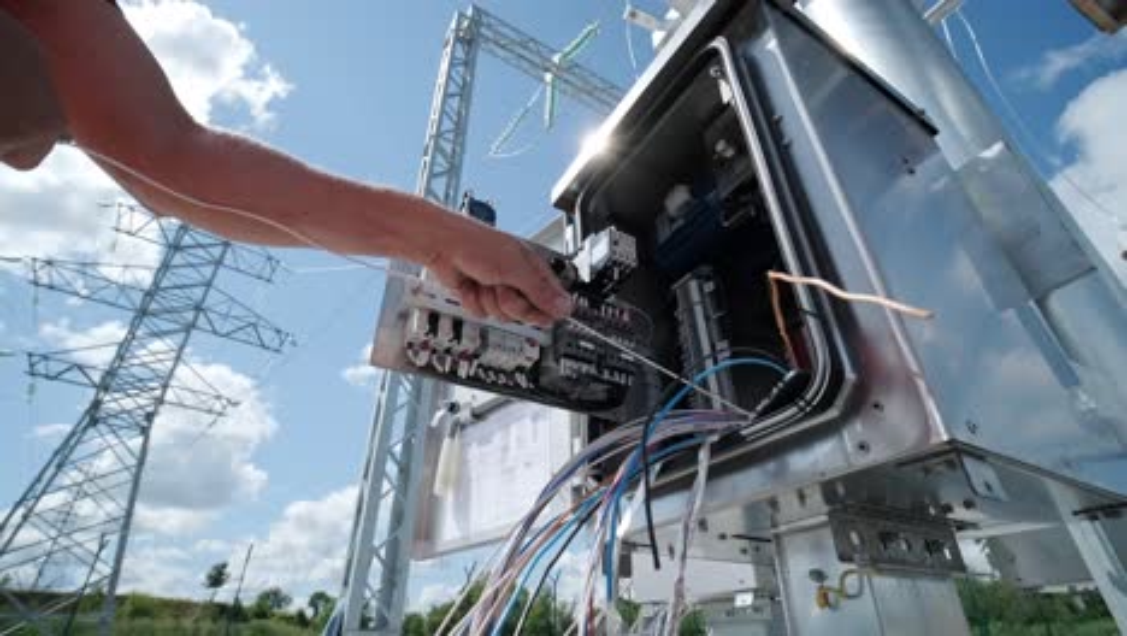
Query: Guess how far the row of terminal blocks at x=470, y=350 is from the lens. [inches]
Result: ~21.8 inches
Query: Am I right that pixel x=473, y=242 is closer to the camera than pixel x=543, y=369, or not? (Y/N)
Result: Y
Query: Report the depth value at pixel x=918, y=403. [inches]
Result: ~13.0 inches
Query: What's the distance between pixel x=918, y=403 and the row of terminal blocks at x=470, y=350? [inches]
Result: ~13.5 inches
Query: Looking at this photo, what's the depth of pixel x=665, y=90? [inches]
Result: ~23.2 inches
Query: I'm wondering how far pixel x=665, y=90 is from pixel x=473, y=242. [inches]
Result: ~10.3 inches
